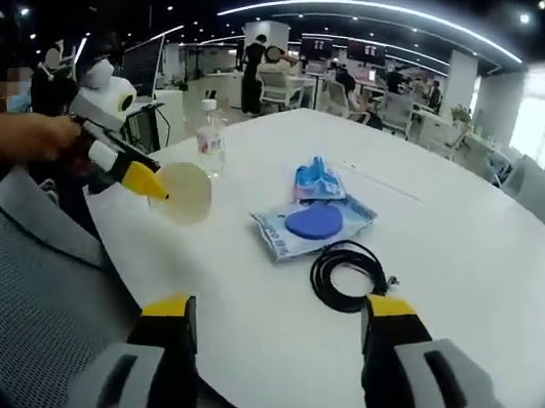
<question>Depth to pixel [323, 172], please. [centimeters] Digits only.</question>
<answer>44.2</answer>
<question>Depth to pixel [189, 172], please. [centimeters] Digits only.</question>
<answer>20.8</answer>
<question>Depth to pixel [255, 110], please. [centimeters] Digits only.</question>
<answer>351.0</answer>
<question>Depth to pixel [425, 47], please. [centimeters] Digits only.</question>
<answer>321.3</answer>
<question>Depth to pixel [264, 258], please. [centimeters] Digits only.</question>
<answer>31.3</answer>
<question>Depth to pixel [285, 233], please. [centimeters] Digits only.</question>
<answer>34.8</answer>
